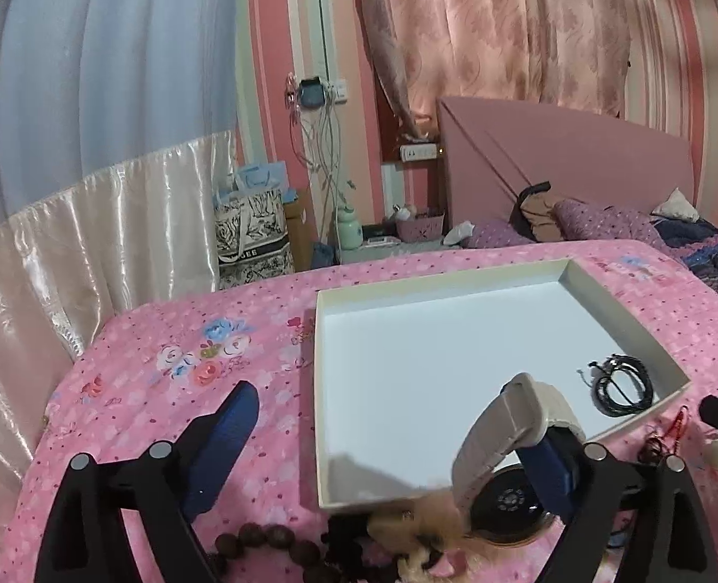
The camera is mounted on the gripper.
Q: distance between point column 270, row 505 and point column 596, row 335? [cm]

35.5

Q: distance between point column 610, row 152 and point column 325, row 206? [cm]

142.8

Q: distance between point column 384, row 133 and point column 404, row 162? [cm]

14.3

